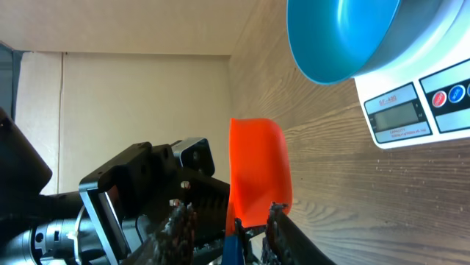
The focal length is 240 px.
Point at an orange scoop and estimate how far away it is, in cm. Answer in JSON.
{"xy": [260, 169], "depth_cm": 11.3}
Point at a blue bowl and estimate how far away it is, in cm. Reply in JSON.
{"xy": [336, 28], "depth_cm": 30.0}
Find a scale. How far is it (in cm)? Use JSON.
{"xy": [413, 93], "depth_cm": 24.0}
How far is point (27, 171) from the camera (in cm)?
14.9
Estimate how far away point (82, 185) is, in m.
0.13
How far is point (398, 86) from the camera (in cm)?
25.4
